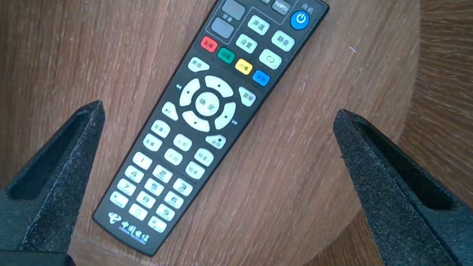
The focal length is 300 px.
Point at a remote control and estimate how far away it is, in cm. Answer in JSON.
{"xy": [267, 15], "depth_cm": 14.6}
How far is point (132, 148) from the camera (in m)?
0.18
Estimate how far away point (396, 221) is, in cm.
8.3
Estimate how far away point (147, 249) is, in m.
0.20
